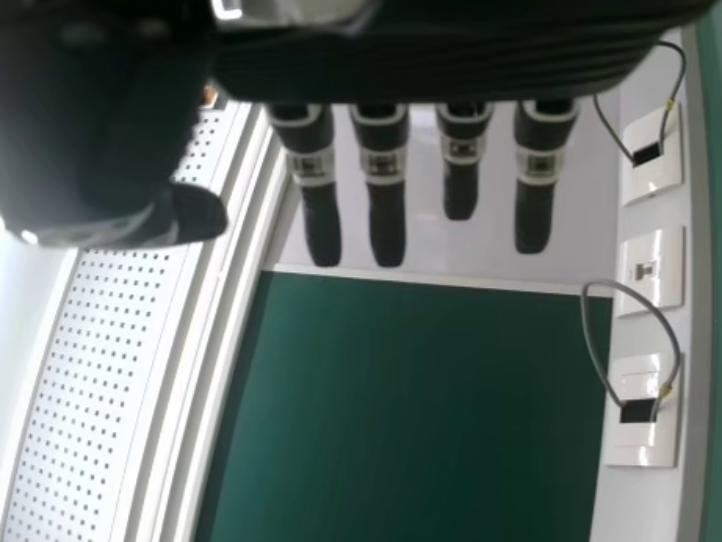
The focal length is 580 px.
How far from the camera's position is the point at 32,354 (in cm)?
104.6

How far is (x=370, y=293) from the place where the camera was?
87.1 centimetres

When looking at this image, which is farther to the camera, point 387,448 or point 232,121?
point 232,121

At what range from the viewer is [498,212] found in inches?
34.47

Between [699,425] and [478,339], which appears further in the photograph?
[478,339]

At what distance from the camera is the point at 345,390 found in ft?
2.70

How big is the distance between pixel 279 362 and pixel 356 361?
0.400 ft

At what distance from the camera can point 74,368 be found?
100.5 centimetres

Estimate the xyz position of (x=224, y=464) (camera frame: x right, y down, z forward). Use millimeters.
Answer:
(-205, 287, 837)

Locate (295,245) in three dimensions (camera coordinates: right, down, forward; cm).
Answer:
(-11.1, -4.3, 97.7)

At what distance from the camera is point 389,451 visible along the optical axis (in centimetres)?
76.1

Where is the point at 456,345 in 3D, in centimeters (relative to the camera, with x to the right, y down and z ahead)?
(12.8, 10.2, 78.2)

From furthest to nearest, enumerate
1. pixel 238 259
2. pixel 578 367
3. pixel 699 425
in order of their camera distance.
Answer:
1. pixel 238 259
2. pixel 578 367
3. pixel 699 425

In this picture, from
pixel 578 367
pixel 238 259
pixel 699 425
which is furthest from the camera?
pixel 238 259

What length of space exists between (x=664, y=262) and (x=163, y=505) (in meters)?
0.75

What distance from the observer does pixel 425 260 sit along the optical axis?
86.3cm

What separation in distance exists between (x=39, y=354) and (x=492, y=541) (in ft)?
2.89

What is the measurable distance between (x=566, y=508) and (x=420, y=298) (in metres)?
0.35

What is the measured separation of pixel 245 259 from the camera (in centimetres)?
95.4

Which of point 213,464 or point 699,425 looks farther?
point 213,464

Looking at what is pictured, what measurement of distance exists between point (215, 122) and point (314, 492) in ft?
2.31

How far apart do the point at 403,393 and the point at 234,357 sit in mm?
277

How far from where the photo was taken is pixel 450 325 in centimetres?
80.2
